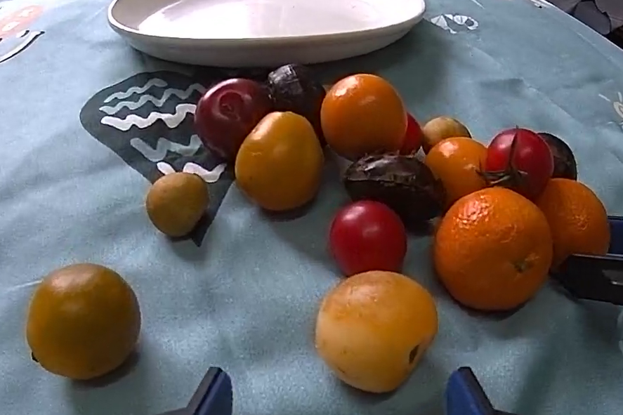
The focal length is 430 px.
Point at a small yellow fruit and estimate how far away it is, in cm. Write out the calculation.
Pixel: (180, 196)
Edge pixels: (157, 228), (195, 174)
Span in pixels = √((195 − 157)² + (228 − 174)²) = 66 px
Physical span ≈ 2.7 cm
Depth = focal length × physical span ÷ span in pixels = 430 × 2.7 ÷ 66 = 17.6 cm
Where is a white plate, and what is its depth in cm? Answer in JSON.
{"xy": [265, 12], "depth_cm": 31.8}
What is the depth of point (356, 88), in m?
0.172
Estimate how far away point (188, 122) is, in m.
0.215
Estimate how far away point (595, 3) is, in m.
0.824
